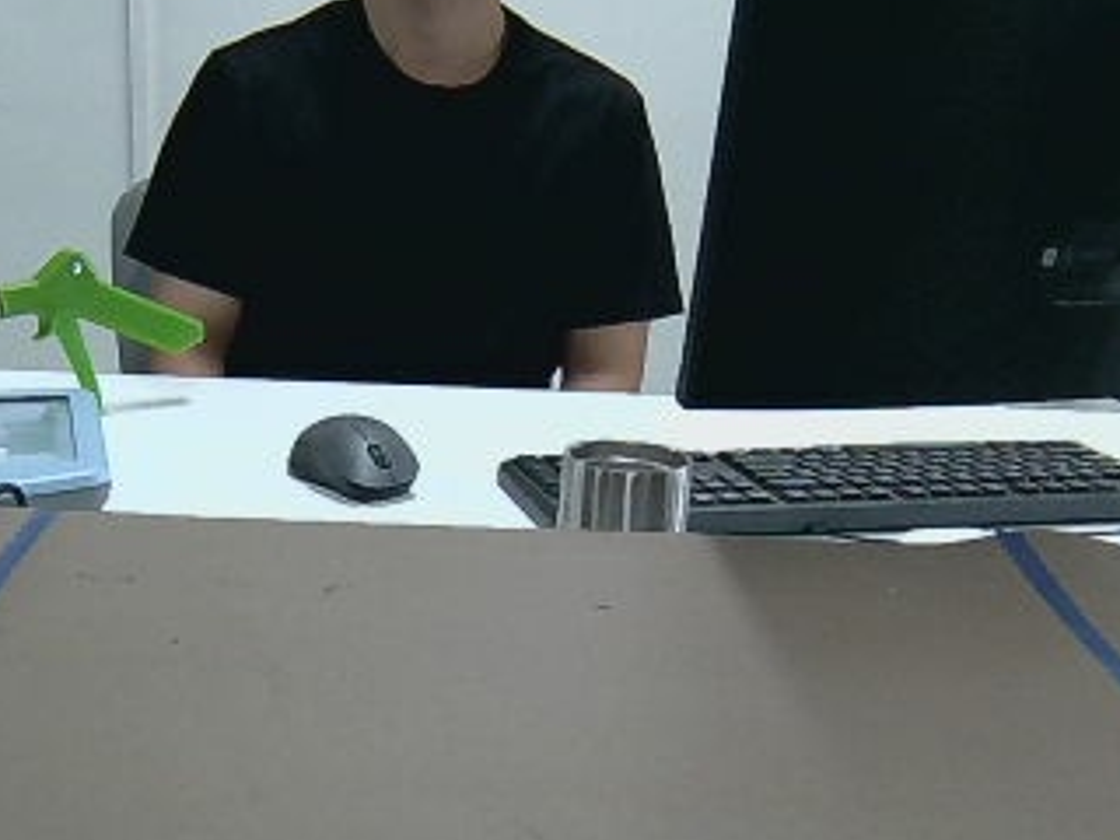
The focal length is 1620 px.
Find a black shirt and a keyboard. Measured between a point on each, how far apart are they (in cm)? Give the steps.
Black shirt: pixel (425, 166), depth ≈ 151.1 cm
Keyboard: pixel (852, 484), depth ≈ 105.8 cm
Difference in the image plane ≈ 44.8 cm
Depth difference = 151.1 − 105.8 = 45.3 cm
Distance = √(difference in the image plane² + depth difference²) = √(44.8² + 45.3²) = 63.7 cm
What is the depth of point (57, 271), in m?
1.17
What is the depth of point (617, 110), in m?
1.53
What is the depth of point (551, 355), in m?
1.58
